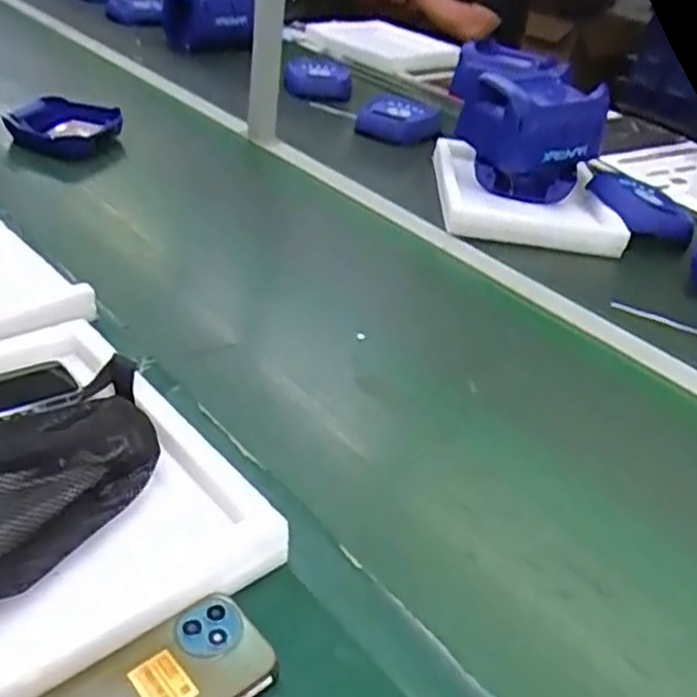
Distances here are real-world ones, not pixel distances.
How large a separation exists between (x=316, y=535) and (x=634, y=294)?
836 millimetres

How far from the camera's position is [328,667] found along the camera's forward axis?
20.60 inches

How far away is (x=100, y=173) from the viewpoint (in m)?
1.27

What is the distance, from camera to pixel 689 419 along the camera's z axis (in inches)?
32.94

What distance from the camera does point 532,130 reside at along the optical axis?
126.5 cm

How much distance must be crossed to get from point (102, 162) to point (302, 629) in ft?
3.17

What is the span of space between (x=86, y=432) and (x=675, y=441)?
63.5 centimetres

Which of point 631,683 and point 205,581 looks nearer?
point 205,581

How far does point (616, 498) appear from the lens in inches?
34.22

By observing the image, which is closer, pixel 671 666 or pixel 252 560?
pixel 252 560

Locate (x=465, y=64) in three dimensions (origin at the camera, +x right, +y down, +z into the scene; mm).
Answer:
(305, -740, 1924)

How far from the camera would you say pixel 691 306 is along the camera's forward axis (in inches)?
47.13

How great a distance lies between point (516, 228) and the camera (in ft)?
3.97

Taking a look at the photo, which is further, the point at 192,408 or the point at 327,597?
the point at 192,408

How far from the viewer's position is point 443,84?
211.7cm

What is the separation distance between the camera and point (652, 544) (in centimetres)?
84.7

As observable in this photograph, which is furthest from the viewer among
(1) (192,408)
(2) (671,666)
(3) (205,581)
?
(2) (671,666)

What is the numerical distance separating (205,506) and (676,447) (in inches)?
21.63

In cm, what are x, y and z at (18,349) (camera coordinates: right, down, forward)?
(-32.1, 0.1, 71.7)

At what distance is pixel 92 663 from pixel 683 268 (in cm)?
111.3

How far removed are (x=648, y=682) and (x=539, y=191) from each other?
82.3 cm

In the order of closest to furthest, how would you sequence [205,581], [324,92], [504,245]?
1. [205,581]
2. [504,245]
3. [324,92]

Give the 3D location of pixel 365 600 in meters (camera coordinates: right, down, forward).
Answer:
(0.013, 0.196, 0.574)
